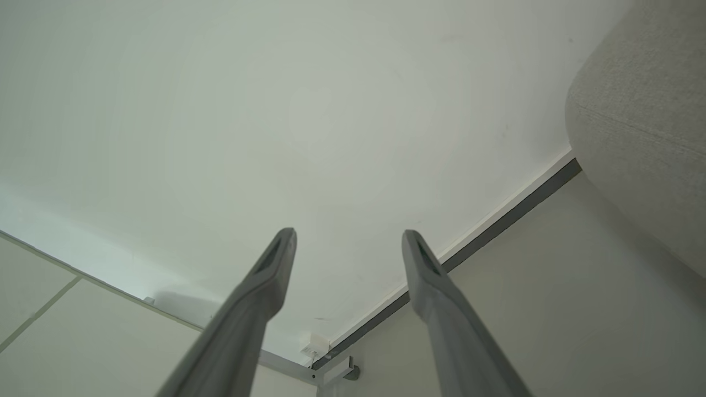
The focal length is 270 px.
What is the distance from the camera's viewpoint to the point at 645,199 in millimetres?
247

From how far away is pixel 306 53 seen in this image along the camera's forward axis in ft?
1.713

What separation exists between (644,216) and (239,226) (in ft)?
2.693

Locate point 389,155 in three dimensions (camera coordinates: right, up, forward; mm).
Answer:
(88, 148, 629)

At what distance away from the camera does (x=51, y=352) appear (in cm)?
60.8

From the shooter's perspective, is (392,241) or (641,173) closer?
(641,173)

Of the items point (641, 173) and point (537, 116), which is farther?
point (537, 116)

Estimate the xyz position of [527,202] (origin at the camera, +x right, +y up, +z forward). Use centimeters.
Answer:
(44.0, 4.2, 66.6)

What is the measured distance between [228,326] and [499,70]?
632 millimetres

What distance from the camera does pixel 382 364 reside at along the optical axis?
0.864 m

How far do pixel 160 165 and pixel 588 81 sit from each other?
85.0 centimetres

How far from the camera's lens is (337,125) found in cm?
59.8

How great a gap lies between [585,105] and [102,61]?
2.784 ft

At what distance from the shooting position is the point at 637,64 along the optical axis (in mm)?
231

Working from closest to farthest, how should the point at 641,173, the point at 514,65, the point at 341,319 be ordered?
the point at 641,173
the point at 514,65
the point at 341,319

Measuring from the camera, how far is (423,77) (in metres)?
0.531

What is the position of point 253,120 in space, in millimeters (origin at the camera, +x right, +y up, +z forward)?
(-220, 222, 604)

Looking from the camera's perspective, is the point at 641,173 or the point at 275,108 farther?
the point at 275,108

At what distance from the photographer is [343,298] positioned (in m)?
0.933

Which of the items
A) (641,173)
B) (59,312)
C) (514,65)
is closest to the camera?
(641,173)

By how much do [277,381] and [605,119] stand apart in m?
1.035

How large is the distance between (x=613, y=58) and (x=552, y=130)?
34.9 cm

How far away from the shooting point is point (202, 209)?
0.758 metres
